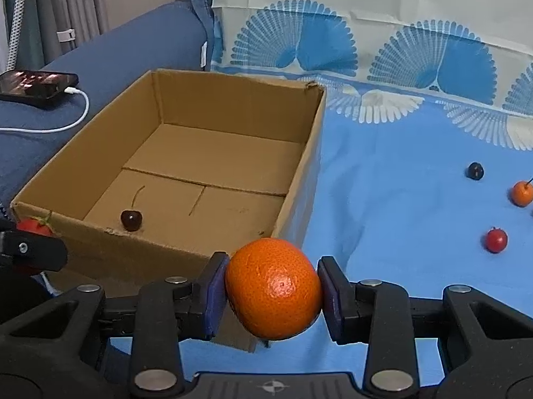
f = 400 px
How wide is the orange at <271, 280> from the gripper's point of view? I need it in centimeters. Roughly is fine.
3
whats closer to the camera the dark berry at <130, 218> or the orange at <271, 280>
orange
